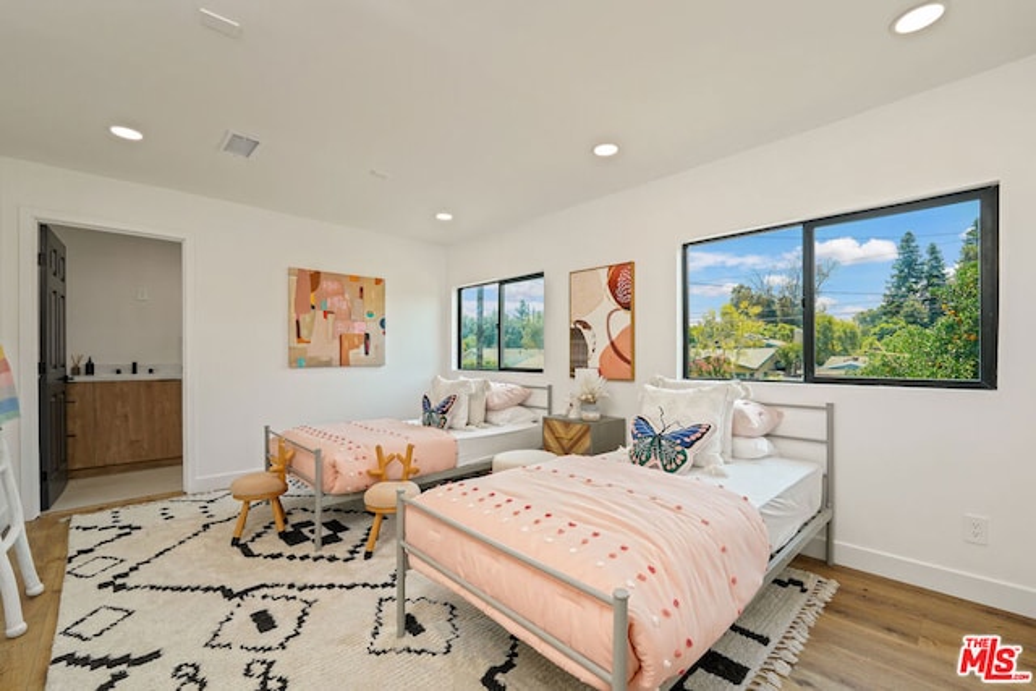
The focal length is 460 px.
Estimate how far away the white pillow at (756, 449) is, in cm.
272.9
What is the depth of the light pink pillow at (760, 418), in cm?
280.7
